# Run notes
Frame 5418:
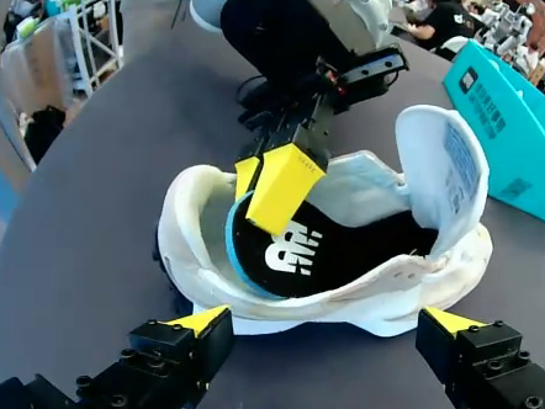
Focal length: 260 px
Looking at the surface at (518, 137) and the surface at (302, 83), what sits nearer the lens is the surface at (302, 83).
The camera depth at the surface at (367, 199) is 15.2 centimetres.
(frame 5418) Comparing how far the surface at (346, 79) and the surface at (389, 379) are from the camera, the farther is the surface at (389, 379).
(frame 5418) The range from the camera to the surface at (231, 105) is 32.3 centimetres.
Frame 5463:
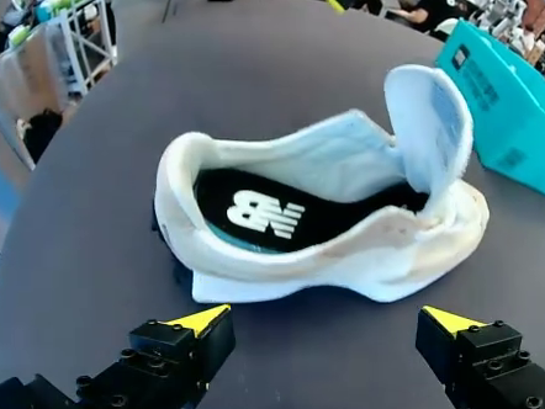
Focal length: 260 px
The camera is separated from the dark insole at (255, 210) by 15.9 centimetres.
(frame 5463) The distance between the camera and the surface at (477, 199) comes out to 18.6 centimetres.
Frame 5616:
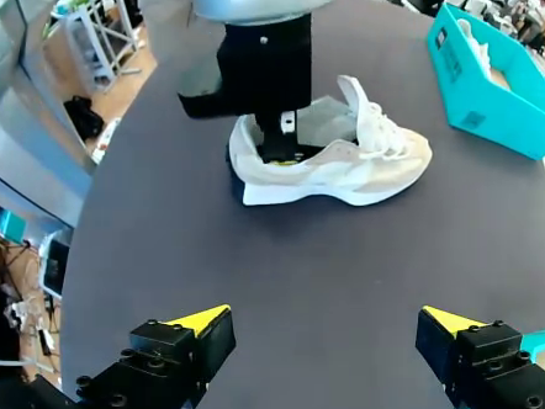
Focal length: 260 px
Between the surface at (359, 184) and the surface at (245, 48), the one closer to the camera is the surface at (245, 48).
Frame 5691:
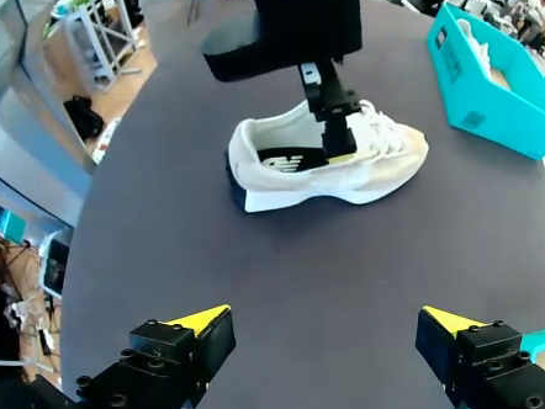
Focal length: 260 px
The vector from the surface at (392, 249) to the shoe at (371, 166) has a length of 12.0 centimetres.
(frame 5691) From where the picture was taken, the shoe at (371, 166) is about 30.3 centimetres away.
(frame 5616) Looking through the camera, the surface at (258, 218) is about 35.2 centimetres away.
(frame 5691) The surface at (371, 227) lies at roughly 34.0 centimetres from the camera.
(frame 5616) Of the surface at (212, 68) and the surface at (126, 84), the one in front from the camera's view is the surface at (212, 68).
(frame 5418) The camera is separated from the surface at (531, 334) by 17.8 centimetres.
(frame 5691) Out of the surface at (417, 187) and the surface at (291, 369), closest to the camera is the surface at (291, 369).
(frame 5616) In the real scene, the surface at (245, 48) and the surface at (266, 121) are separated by 7.1 centimetres, point to point.
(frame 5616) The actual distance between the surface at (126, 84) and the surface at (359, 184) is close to 198.4 centimetres.
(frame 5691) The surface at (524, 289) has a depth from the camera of 27.7 centimetres.
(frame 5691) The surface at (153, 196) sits 37.3 centimetres from the camera.
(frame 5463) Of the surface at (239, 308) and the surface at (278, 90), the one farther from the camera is the surface at (278, 90).
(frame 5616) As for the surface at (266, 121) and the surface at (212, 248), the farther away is the surface at (212, 248).
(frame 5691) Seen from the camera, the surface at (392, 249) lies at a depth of 32.6 centimetres.
